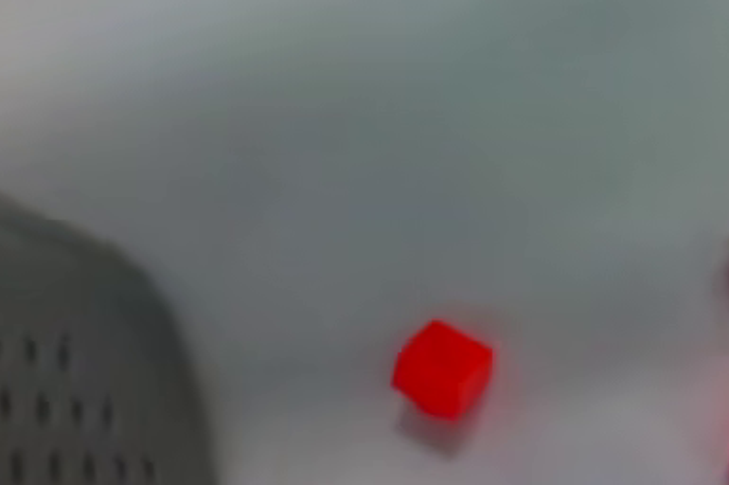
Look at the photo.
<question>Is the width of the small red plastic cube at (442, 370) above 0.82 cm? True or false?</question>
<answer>true</answer>
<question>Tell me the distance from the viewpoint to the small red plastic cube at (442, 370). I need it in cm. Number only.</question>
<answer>24</answer>
